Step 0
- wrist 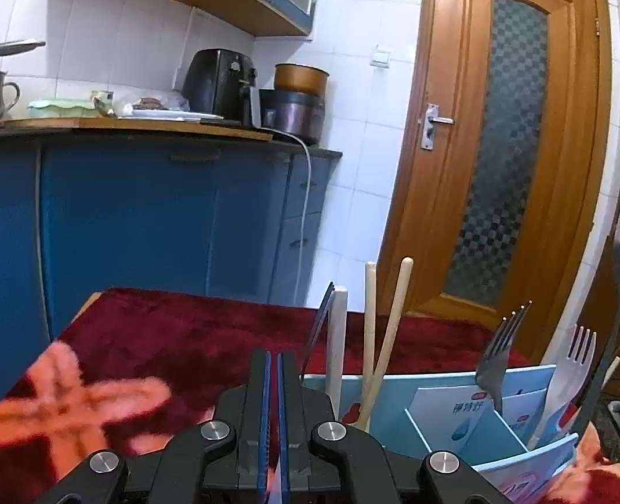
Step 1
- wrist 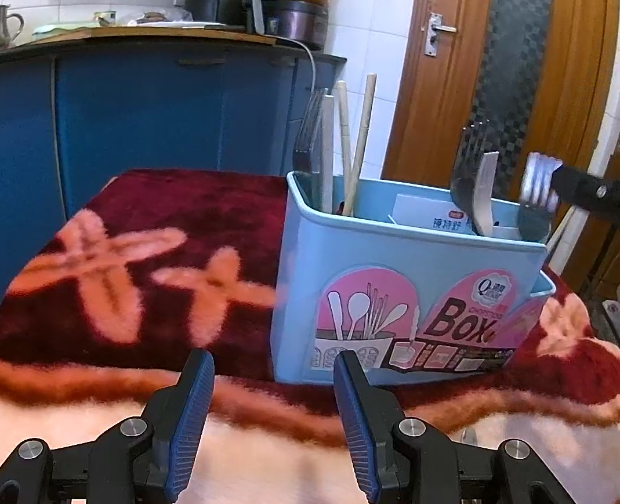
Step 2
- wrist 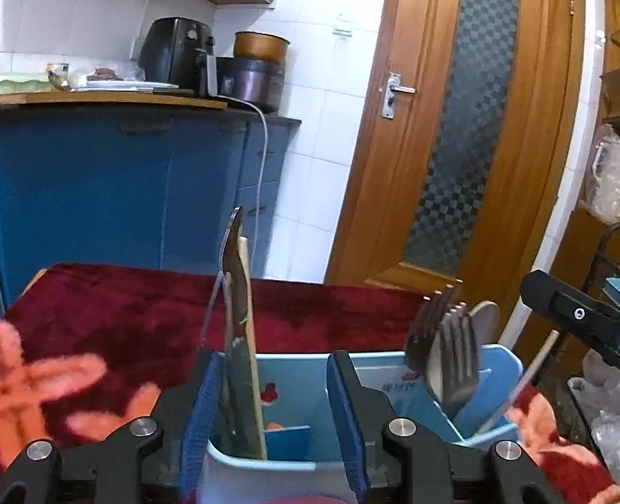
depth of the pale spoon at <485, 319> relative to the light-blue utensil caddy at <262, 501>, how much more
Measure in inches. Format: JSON {"answer_in": 2.4}
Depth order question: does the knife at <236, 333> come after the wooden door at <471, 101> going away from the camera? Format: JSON {"answer": false}
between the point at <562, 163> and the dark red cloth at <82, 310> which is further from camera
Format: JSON {"answer": "point at <562, 163>"}
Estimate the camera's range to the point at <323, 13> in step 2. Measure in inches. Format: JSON {"answer_in": 50.7}
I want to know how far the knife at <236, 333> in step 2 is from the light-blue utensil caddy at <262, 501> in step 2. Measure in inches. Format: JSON {"answer_in": 2.6}
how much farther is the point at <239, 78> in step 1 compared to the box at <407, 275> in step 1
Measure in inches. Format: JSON {"answer_in": 28.1}
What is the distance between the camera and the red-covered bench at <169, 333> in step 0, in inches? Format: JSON {"answer_in": 13.1}
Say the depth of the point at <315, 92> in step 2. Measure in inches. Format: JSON {"answer_in": 55.7}
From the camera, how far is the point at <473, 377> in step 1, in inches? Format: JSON {"answer_in": 8.8}
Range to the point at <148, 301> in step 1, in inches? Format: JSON {"answer_in": 9.1}
